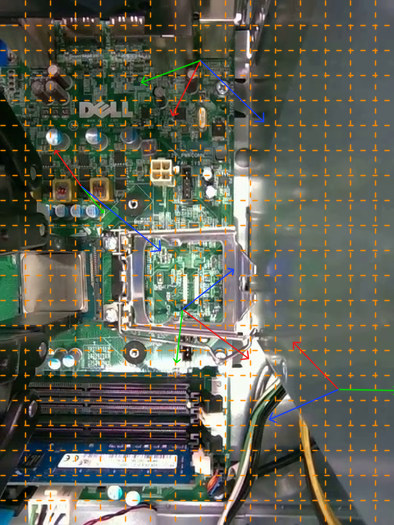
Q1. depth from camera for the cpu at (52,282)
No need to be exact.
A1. 0.15 m.

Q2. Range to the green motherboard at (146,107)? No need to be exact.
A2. 0.16 m.

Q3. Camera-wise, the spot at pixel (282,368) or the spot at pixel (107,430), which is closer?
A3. The spot at pixel (282,368).

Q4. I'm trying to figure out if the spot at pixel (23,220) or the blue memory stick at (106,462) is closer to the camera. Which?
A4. The spot at pixel (23,220).

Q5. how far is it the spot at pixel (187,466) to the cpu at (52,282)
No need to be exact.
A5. 0.10 m.

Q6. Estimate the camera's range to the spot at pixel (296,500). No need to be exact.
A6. 0.18 m.

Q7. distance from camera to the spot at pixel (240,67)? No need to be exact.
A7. 0.17 m.

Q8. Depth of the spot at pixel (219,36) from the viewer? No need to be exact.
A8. 0.14 m.

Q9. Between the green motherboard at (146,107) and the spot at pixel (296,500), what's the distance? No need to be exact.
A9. 0.23 m.

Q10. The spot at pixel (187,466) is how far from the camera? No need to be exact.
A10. 0.15 m.

